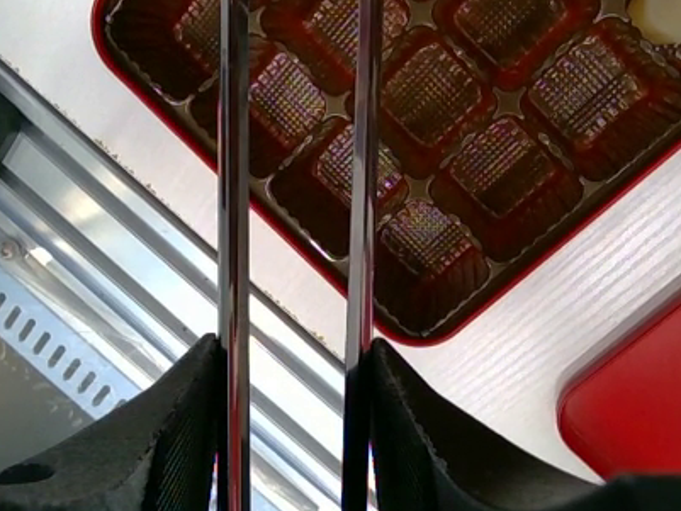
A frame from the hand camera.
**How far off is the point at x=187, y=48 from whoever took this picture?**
27.0 centimeters or so.

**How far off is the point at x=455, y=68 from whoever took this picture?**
26.6 centimeters or so.

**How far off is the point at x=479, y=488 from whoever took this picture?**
7.3 centimeters or so.

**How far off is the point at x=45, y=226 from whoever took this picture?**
33.8 centimeters or so.

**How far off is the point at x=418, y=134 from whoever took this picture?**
27.4 centimeters or so.

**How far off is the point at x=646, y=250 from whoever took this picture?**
28.1 centimeters or so.

